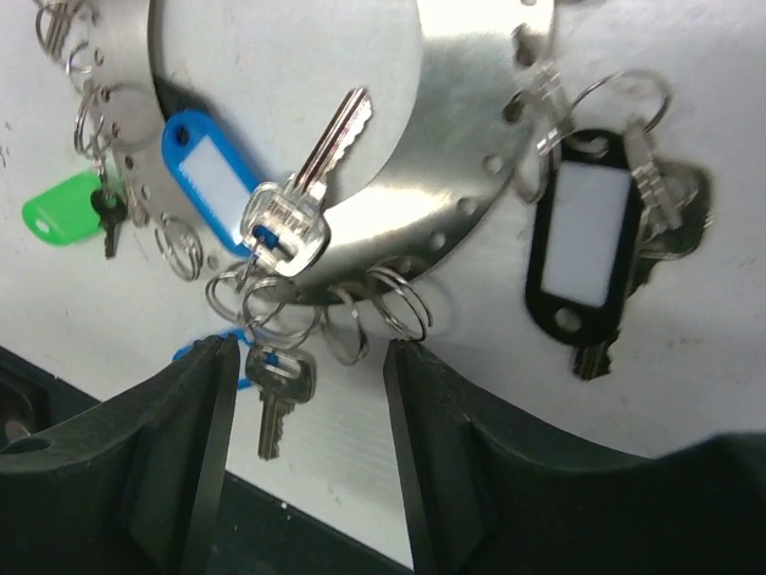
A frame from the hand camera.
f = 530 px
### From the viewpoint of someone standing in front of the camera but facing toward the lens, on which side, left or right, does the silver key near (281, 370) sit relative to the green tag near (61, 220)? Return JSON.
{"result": "left"}

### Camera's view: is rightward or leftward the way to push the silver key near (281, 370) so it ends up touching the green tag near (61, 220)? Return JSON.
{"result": "leftward"}

